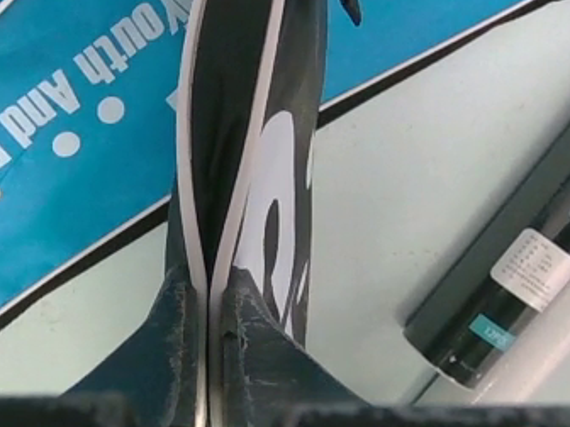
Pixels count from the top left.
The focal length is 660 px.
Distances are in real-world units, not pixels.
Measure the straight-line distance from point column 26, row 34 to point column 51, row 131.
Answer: about 0.041 m
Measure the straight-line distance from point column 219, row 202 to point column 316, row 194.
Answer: about 0.277 m
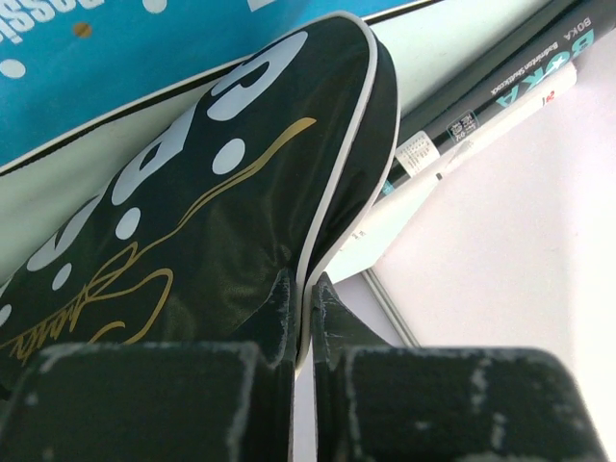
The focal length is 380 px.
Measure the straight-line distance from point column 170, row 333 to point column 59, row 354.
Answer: about 0.148 m
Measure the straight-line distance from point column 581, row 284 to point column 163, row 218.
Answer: about 0.636 m
